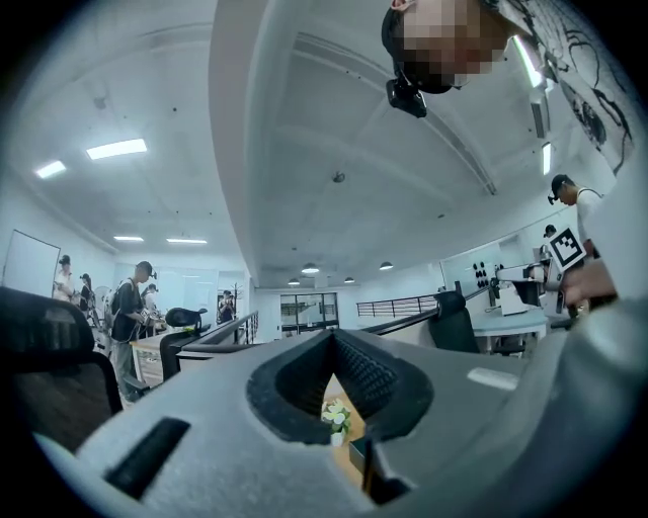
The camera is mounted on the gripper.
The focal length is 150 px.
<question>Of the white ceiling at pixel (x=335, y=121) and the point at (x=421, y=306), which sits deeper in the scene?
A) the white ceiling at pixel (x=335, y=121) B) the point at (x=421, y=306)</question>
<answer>B) the point at (x=421, y=306)</answer>
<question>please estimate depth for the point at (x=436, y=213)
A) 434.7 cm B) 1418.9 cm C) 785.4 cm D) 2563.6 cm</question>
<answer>A) 434.7 cm</answer>
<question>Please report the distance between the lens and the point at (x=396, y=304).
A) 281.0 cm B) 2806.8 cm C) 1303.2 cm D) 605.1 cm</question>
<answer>D) 605.1 cm</answer>
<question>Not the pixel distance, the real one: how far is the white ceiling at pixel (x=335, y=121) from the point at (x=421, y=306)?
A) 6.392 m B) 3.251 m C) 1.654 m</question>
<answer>A) 6.392 m</answer>
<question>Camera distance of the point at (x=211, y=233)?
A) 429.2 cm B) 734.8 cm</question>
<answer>A) 429.2 cm</answer>
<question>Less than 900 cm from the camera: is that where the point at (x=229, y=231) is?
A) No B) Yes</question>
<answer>B) Yes</answer>
